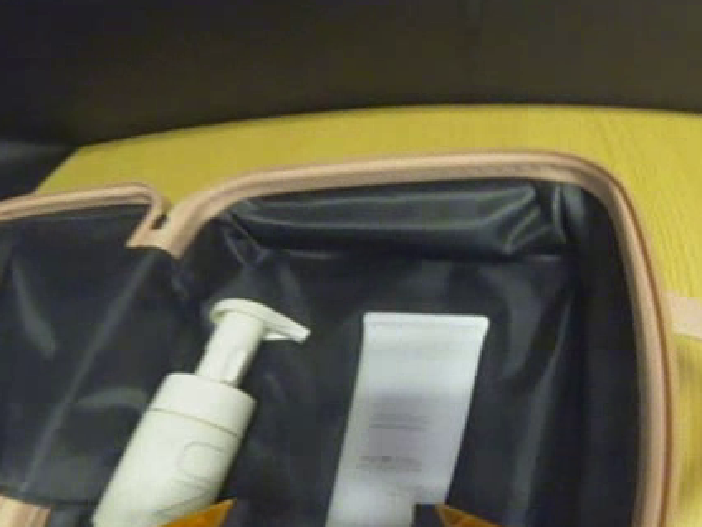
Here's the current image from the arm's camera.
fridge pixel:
Fridge not found
white pump bottle position in the image:
184,443
